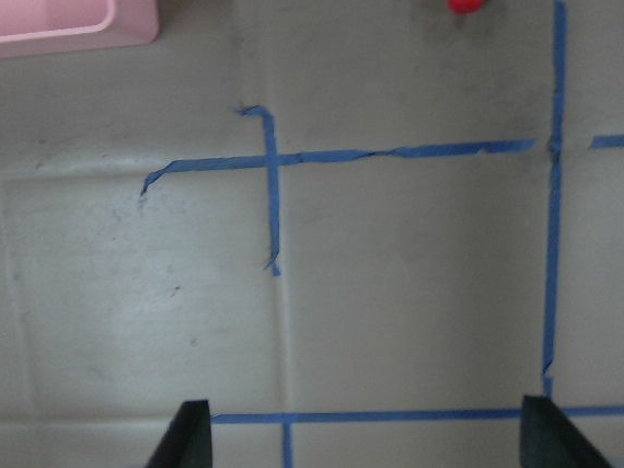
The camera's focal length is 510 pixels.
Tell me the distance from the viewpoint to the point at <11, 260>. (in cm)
47.8
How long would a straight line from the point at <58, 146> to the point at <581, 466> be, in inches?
18.2
